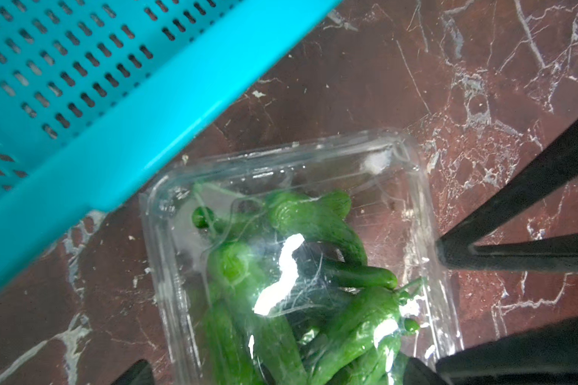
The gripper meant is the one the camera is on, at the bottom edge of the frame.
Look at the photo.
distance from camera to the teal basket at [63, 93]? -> About 14.9 centimetres.
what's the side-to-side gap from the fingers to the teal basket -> 12.5 centimetres to the left.
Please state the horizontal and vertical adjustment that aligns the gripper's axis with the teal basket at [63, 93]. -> 12.5 centimetres to the left, 8.5 centimetres up.
